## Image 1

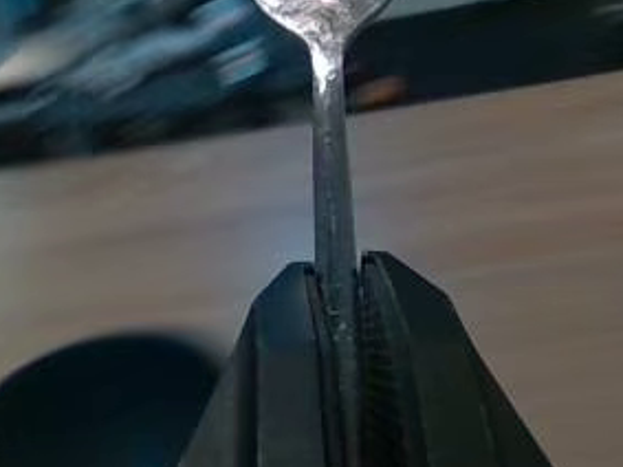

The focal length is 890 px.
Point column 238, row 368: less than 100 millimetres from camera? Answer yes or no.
Yes
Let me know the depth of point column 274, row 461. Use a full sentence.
The range from the camera to point column 274, row 461 is 73 millimetres.
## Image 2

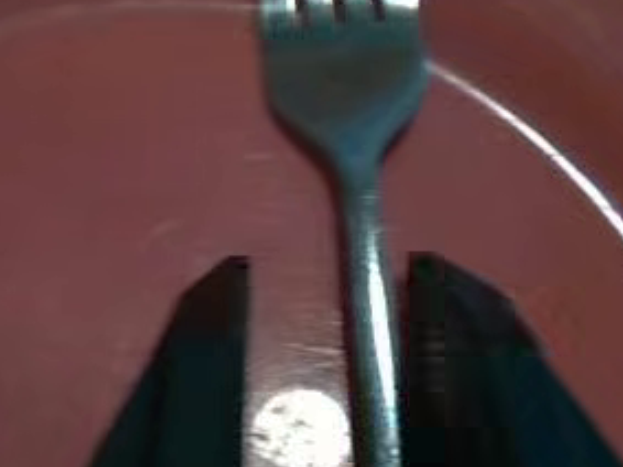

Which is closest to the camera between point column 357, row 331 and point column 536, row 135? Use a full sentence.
Comparing point column 357, row 331 with point column 536, row 135, the nearer to the camera is point column 357, row 331.
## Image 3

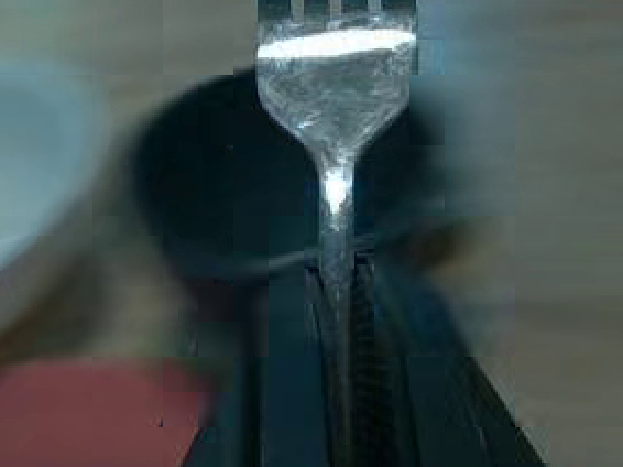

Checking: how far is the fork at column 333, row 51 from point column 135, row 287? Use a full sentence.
As the crow flies, the fork at column 333, row 51 to point column 135, row 287 is 177 millimetres.
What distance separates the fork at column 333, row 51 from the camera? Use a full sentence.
The scene depth at the fork at column 333, row 51 is 126 millimetres.
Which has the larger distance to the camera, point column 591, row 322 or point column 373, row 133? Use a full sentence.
Comparing point column 591, row 322 with point column 373, row 133, the object at greater depth is point column 591, row 322.
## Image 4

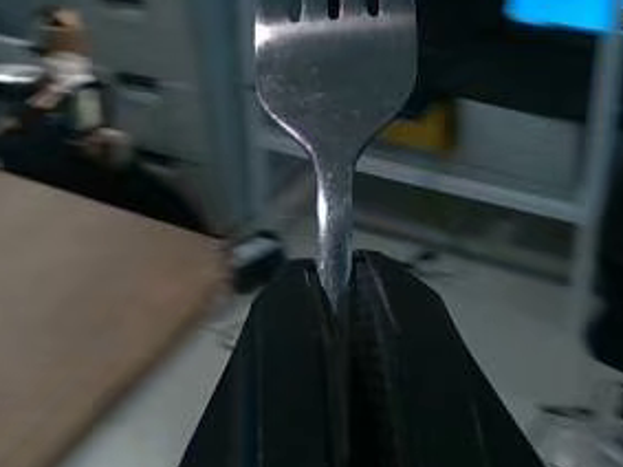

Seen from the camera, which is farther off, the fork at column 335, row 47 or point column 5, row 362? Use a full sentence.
Looking at the fork at column 335, row 47 and point column 5, row 362, the one further back is point column 5, row 362.
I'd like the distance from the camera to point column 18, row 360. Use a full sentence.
Looking through the camera, point column 18, row 360 is about 337 millimetres away.
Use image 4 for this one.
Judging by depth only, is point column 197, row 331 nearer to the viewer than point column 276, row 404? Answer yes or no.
No
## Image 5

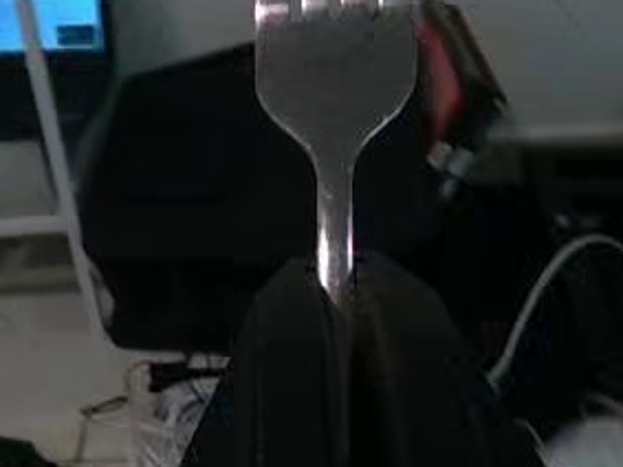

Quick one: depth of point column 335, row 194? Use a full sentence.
The distance between the lens and point column 335, row 194 is 110 millimetres.
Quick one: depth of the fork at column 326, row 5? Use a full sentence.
Looking through the camera, the fork at column 326, row 5 is about 119 millimetres away.
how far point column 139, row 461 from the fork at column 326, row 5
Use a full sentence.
Measured in 3D, the distance from point column 139, row 461 to the fork at column 326, row 5 is 1066 millimetres.
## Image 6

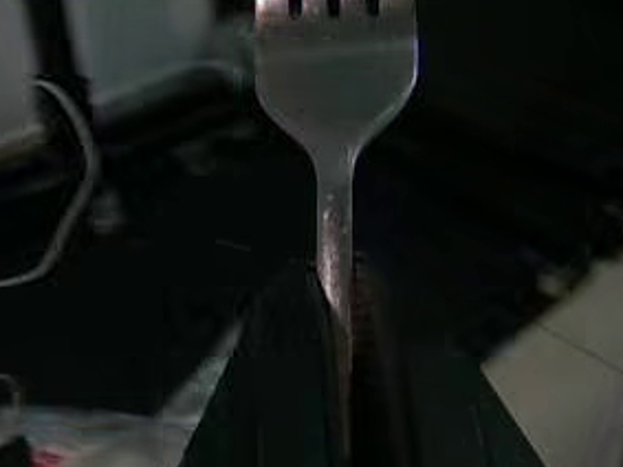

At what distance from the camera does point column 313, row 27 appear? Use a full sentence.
In camera coordinates, point column 313, row 27 has a depth of 122 millimetres.
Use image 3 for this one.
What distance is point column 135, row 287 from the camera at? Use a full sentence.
The range from the camera to point column 135, row 287 is 286 millimetres.
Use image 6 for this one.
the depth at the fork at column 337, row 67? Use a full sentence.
Seen from the camera, the fork at column 337, row 67 lies at a depth of 120 millimetres.
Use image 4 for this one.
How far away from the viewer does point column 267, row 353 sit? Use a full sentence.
From where the picture was taken, point column 267, row 353 is about 83 millimetres away.
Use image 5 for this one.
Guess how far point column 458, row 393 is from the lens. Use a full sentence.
Point column 458, row 393 has a depth from the camera of 79 millimetres.
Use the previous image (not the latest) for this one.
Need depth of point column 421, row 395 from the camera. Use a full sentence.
Along the camera's viewing axis, point column 421, row 395 is 77 millimetres out.
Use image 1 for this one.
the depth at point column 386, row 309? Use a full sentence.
The camera is separated from point column 386, row 309 by 89 millimetres.
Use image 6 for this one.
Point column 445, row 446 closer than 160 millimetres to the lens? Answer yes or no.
Yes
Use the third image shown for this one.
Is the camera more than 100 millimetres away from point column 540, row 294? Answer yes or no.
Yes
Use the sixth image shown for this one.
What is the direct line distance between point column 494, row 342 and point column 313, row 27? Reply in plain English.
Straight-line distance, point column 494, row 342 to point column 313, row 27: 1078 millimetres.
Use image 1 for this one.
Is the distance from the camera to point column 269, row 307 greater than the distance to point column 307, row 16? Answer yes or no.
No
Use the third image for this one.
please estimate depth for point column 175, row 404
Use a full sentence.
Seen from the camera, point column 175, row 404 lies at a depth of 228 millimetres.
